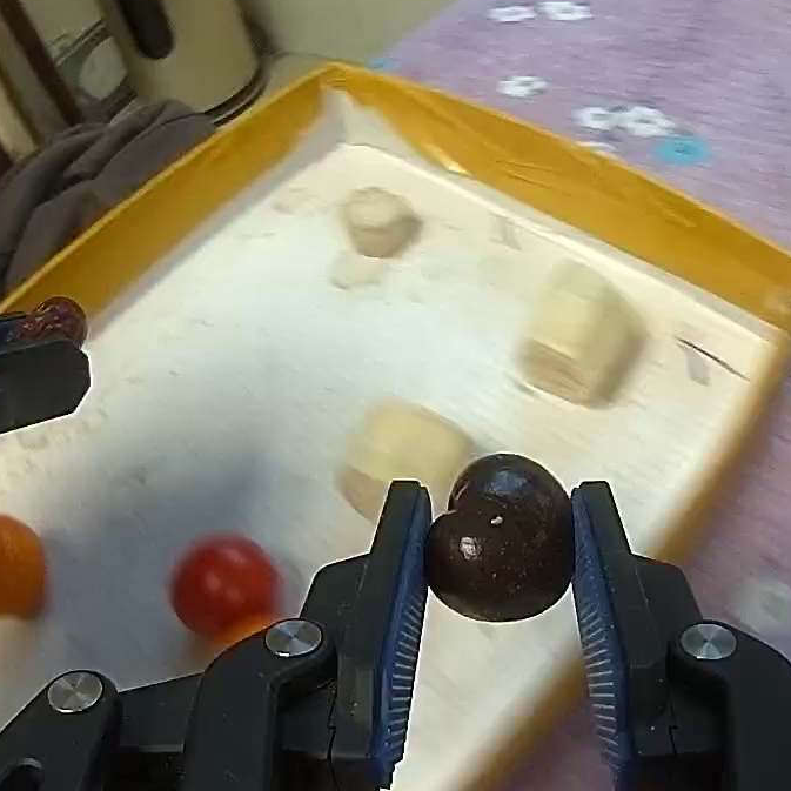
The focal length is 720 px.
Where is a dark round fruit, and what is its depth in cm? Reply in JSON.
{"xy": [498, 551], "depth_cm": 10.6}
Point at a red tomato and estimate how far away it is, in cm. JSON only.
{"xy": [225, 578], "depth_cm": 17.6}
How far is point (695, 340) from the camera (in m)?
0.242
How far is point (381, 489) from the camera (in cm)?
19.0
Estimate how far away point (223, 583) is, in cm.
17.6
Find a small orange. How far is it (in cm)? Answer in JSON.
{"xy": [2, 557], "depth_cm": 18.1}
